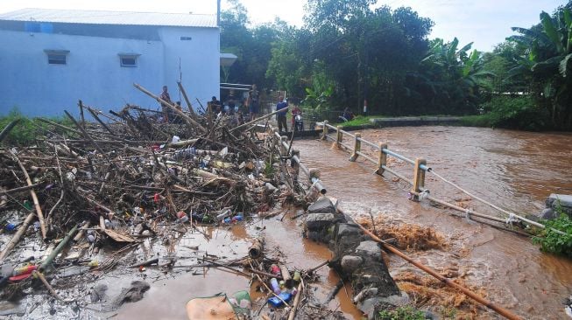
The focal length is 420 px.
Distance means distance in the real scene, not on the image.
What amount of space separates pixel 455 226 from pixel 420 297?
3.00m

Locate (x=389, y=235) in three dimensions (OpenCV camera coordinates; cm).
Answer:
(149, 109, 610)

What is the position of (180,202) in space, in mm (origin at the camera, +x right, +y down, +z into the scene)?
(-1734, 695, 6930)

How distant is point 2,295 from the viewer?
4.25m

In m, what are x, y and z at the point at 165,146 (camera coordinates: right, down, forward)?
(-2.70, -0.30, 9.47)

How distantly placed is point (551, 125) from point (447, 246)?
64.7ft

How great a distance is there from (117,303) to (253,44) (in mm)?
36753

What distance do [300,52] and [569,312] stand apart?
66.2 feet

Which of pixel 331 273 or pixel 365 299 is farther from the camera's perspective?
pixel 331 273

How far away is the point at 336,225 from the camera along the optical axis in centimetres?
564

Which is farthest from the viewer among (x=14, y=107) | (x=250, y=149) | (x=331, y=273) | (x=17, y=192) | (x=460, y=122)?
(x=460, y=122)

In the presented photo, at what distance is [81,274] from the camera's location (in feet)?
15.6

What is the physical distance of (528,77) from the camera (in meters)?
21.4

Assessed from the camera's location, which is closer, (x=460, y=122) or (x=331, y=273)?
(x=331, y=273)

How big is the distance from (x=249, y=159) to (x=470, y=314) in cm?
603

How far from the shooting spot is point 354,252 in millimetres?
4734

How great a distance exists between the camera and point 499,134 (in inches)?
794

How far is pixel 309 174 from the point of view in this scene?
24.7 ft

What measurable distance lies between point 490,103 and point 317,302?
22606 mm

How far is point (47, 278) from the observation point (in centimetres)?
462

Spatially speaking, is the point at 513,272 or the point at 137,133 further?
the point at 137,133

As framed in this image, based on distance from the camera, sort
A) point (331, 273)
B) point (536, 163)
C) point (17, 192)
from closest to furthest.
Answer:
point (331, 273), point (17, 192), point (536, 163)

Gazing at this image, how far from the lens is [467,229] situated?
269 inches
